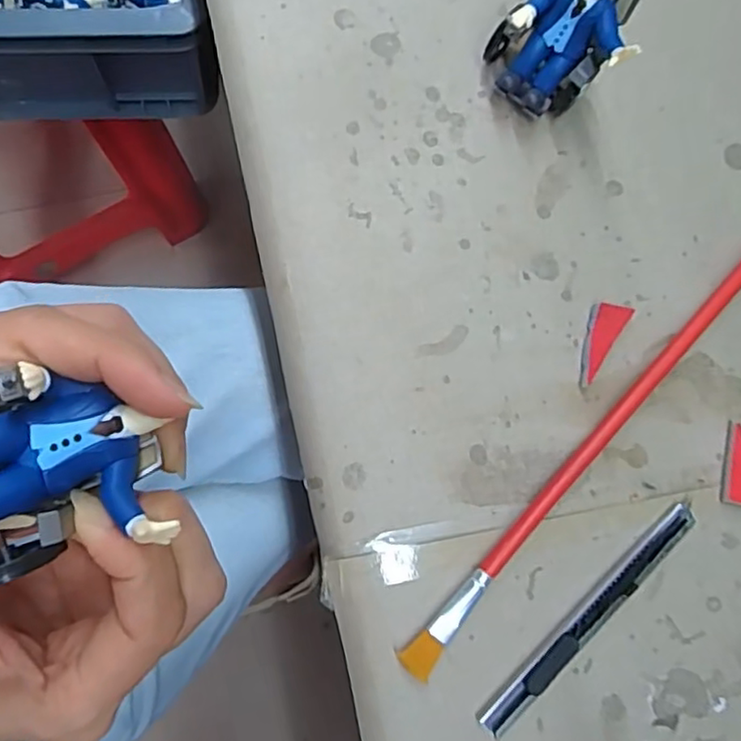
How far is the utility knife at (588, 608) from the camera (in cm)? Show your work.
Edges: (690, 506), (485, 731)
True span parallel to the image plane ~ 12.6 cm
Apparent span = sqrt((690 - 485)**2 + (731 - 506)**2) = 304 px
Focal length ~ 640 px
Depth = focal length * true span / apparent span = 640 * 12.6 / 304 = 26.5 cm
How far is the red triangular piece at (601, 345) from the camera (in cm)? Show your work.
Edges: (629, 307), (580, 386)
True span parallel to the image plane ~ 4.2 cm
Apparent span = sqrt((629 - 580)**2 + (386 - 307)**2) = 93 px
Depth = focal length * true span / apparent span = 640 * 4.2 / 93 = 28.9 cm
